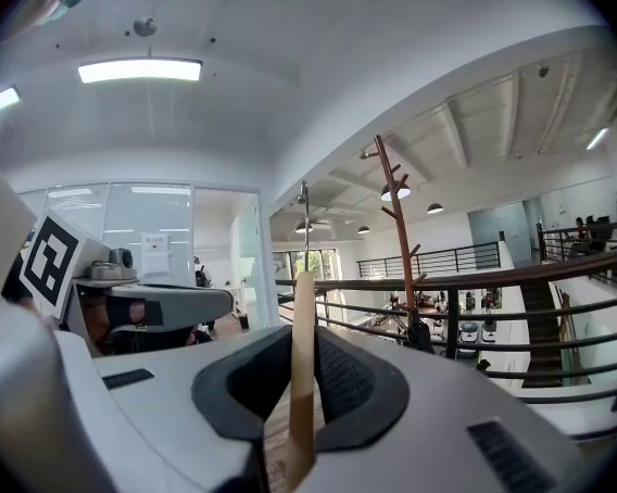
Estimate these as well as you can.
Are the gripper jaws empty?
No, they're holding something.
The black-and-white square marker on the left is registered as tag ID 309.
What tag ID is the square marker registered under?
The marker is registered as tag ID 309.
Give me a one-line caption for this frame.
A gripper holds a thin wooden stick upright in a bright white office beside a curved railing.
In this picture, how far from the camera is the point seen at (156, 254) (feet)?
6.2 feet
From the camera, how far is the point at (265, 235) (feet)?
9.3 feet
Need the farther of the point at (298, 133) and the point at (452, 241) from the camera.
The point at (452, 241)
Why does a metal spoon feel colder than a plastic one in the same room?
Metal conducts heat away from your hand faster than plastic does.
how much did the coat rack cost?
Can't tell from a photo.
